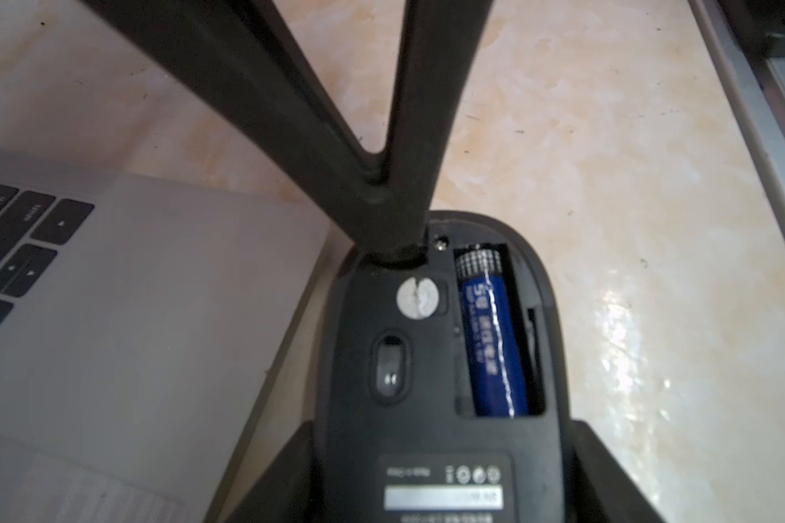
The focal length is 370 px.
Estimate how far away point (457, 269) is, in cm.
9.4
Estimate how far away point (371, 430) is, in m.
0.07
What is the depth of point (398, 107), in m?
0.07
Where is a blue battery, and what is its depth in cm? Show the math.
Position in the image: (491, 330)
Edges: (466, 336), (514, 328)
Span in pixels = √((514 − 466)² + (336 − 328)²) = 49 px
Actual span ≈ 1.1 cm
Distance = focal length × actual span / span in pixels = 370 × 1.1 / 49 = 8.3 cm
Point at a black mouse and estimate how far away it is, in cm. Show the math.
Position in the image: (391, 424)
Edges: (316, 399), (567, 387)
Span in pixels = √((567 − 316)² + (399 − 387)²) = 251 px
Actual span ≈ 5.4 cm
Distance = focal length × actual span / span in pixels = 370 × 5.4 / 251 = 8.0 cm
